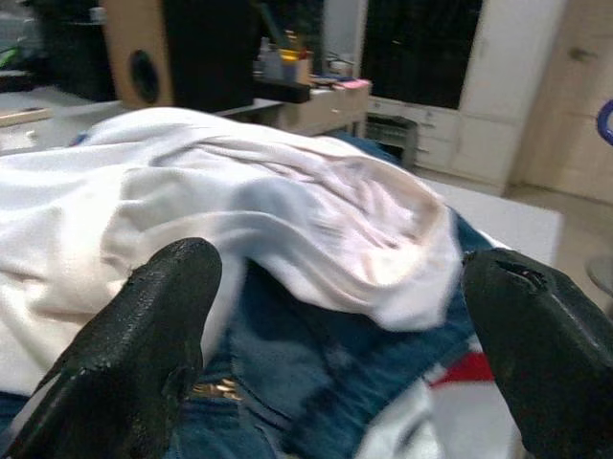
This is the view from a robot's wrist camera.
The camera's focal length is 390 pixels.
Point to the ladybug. not in view
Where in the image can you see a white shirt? (240,220)
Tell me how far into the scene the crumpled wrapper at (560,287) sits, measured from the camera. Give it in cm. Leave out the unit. no crumpled wrapper visible
